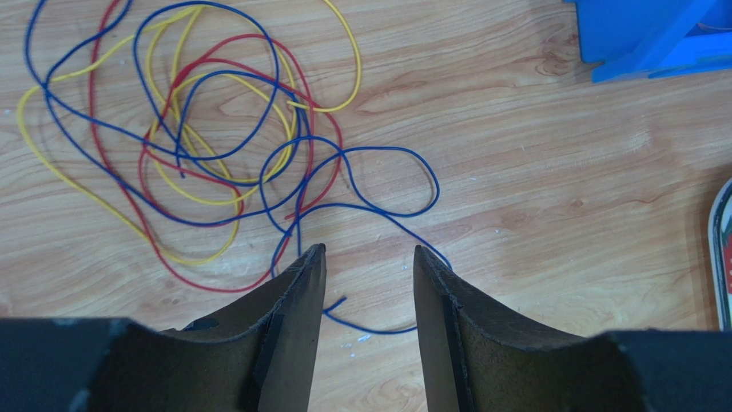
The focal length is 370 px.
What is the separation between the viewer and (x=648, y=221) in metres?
0.275

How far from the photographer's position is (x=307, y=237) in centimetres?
23.6

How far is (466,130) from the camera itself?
247mm

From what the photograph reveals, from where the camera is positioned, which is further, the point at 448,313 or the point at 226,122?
the point at 226,122

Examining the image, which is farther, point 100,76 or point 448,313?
point 100,76

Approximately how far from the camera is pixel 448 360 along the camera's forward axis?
0.078m

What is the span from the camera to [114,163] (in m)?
0.214

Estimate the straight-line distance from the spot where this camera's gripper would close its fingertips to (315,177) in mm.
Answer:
99

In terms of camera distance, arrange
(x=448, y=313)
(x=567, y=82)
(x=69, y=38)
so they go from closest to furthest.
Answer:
(x=448, y=313) → (x=69, y=38) → (x=567, y=82)

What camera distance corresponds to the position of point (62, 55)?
20.6 centimetres

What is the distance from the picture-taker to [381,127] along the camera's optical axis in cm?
23.8

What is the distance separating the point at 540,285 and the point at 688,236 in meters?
0.128

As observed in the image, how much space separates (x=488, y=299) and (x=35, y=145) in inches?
9.99

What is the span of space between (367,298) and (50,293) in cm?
18.8

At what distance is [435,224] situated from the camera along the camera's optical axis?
0.248m

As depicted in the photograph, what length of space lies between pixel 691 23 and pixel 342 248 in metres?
0.217

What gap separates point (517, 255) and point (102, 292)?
267mm

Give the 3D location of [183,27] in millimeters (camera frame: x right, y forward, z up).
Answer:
(-109, 215, 106)

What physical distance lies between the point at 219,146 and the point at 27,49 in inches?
4.40

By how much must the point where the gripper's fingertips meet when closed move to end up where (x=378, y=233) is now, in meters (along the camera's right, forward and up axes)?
(0.006, 0.093, 0.004)

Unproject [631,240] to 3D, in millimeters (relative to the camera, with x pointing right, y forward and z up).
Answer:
(193, 274, -23)

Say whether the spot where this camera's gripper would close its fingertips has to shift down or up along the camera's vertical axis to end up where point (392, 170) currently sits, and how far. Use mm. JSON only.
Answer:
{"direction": "up", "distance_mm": 44}

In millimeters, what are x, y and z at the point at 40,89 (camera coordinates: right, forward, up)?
(-185, 205, 67)

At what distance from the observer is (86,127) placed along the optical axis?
211 millimetres

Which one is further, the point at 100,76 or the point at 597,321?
the point at 597,321

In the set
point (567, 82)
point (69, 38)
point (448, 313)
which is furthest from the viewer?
point (567, 82)

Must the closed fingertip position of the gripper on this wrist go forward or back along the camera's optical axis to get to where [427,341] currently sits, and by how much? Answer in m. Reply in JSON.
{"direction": "back", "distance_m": 0.042}
